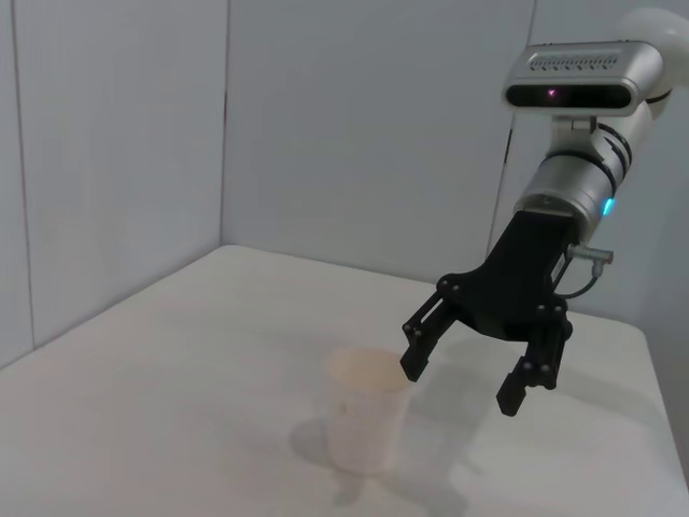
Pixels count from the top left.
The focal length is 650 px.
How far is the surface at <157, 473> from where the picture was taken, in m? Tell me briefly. The surface at <157, 473> sits 0.490 m from the camera.
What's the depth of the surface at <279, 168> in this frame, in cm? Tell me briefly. Seen from the camera, the surface at <279, 168> lies at a depth of 93.3 cm.
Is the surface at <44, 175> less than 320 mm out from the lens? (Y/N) N.
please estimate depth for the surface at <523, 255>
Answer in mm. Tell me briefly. In this image, the depth of the surface at <523, 255> is roughly 441 mm.
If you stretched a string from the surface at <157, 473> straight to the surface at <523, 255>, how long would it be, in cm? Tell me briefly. Measured point to point, the surface at <157, 473> and the surface at <523, 255> are 30.8 cm apart.
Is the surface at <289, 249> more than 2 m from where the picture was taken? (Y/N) N.
